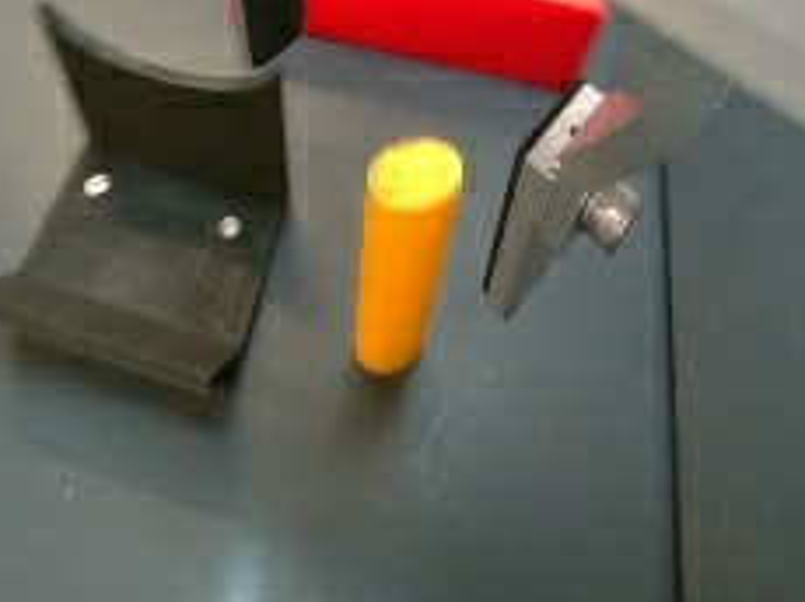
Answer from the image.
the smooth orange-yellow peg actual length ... 0.10 m
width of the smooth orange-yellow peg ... 0.03 m
